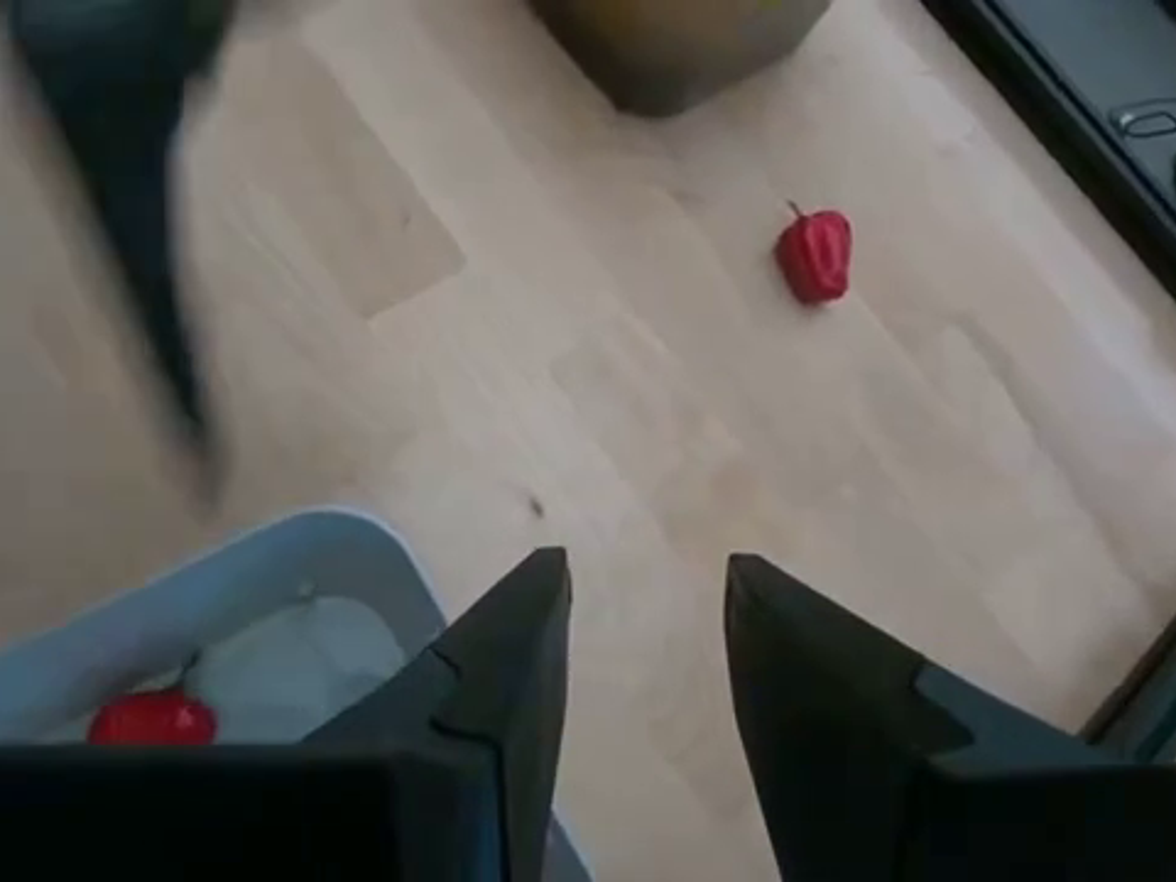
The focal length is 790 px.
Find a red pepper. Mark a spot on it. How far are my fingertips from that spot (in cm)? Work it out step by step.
Where the fingertips would meet: pixel (655, 581), depth ≈ 10.9 cm
Red pepper: pixel (817, 236), depth ≈ 33.0 cm
Forward = object depth - fingertip depth = 33.0 - 10.9 = 22.1 cm
Right of the fingertips ≈ 8.9 cm
Down from the fingertips ≈ -10.6 cm
Total distance = √(forward² + right² + down²) = √(22.1² + 8.9² + (-10.6)²) = 26.1 cm
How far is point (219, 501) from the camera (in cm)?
26.1
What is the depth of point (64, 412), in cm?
25.7
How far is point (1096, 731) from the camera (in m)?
0.31
